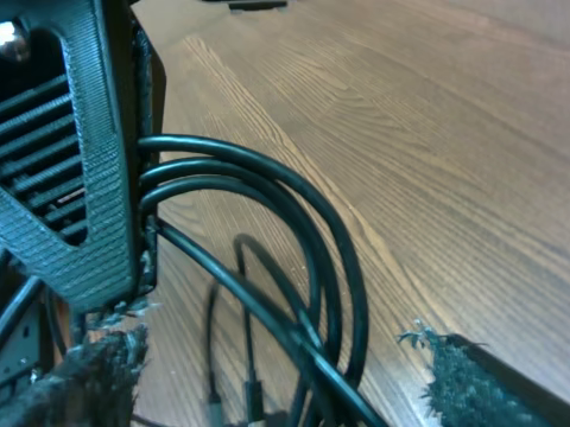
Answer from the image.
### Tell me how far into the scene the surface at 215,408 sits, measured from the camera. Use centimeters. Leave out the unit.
34.0

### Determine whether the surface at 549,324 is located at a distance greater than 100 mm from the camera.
yes

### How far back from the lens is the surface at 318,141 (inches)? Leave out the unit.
20.5

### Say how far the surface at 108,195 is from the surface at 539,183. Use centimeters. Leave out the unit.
42.0

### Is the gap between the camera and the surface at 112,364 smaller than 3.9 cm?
no

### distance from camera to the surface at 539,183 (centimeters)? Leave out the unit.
38.3

